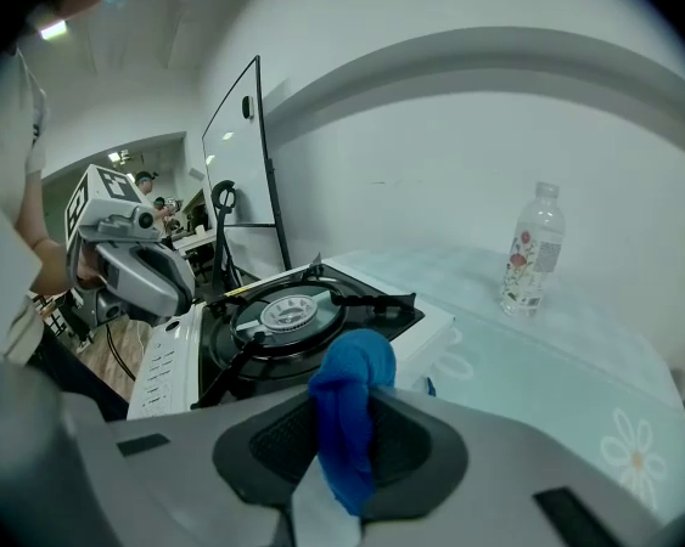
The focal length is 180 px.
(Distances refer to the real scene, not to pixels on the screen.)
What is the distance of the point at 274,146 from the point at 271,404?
1.496 m

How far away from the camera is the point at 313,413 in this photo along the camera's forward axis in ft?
0.247

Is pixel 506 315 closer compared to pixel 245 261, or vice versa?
pixel 506 315

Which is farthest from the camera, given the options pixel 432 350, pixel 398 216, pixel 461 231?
pixel 398 216

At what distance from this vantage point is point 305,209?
1168 millimetres

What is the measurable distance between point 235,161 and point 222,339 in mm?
1212

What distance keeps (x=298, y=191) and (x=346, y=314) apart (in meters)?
1.165

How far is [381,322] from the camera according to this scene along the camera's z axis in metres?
0.168

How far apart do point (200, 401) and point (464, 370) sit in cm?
27.5

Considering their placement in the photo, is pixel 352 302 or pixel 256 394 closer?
pixel 256 394

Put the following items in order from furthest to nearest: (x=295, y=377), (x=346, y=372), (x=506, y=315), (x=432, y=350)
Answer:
1. (x=506, y=315)
2. (x=432, y=350)
3. (x=295, y=377)
4. (x=346, y=372)

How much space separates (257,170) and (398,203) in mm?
704

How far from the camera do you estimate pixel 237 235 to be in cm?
215.6

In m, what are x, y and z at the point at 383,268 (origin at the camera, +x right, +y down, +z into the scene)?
(0.114, -0.016, 0.499)

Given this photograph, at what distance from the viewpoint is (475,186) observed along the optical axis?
0.542 meters

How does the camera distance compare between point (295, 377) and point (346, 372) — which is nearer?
point (346, 372)

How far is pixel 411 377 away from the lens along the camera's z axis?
15.3 centimetres

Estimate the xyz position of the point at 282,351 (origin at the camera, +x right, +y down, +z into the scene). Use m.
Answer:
(-0.050, 0.065, 0.141)

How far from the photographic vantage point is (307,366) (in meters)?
0.129

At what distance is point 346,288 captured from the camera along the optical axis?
229 millimetres

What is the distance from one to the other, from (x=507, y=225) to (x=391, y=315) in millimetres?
658

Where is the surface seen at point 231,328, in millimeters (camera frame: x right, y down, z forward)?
(-119, 57, 173)

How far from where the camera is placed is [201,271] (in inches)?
102.00
